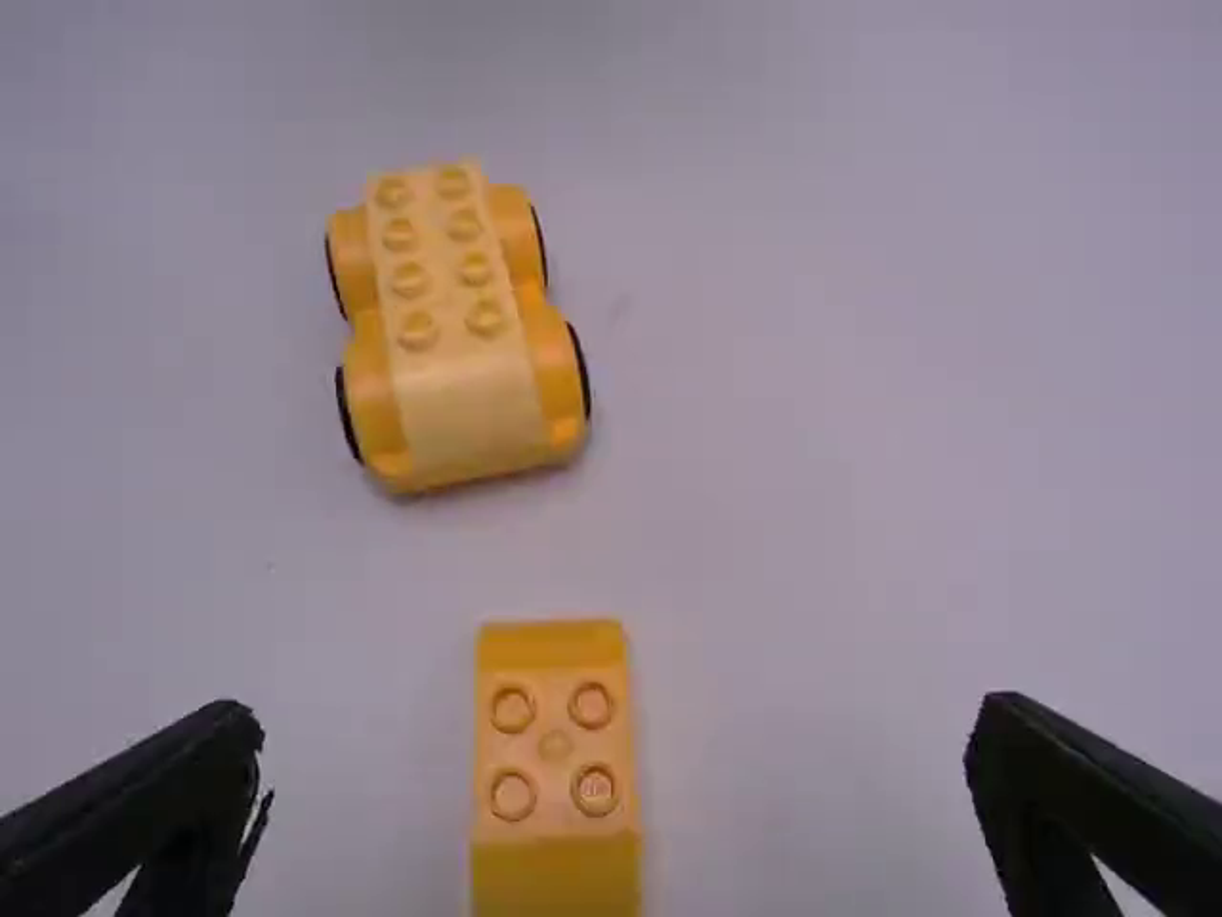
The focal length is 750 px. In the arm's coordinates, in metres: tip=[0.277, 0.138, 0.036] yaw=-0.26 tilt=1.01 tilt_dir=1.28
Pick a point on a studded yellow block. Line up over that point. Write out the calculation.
Studded yellow block: at (558, 810)
Where the gripper would land: (605, 801)
Gap right in the picture: about -0.009 m
Gap up in the picture: about -0.002 m
Picture right, in the arm's axes = (cos(yaw), sin(yaw)) = (cos(-0.26), sin(-0.26)) = (0.966, -0.257)
Picture up, in the arm's axes = (-sin(yaw), cos(yaw)) = (0.257, 0.966)
Move = gap right * picture right + gap up * picture up = -0.009 * (0.966, -0.257) + (-0.002) * (0.257, 0.966) = (-0.009, 0.000) m
New position = tip + move = (0.277, 0.138) + (-0.009, 0.000) = (0.268, 0.138) m
Distance to move = sqrt((-0.009)^2 + 0.000^2) = 0.009 m
Lined up already (within 0.02 m)? 0.009 < 0.02, so yes
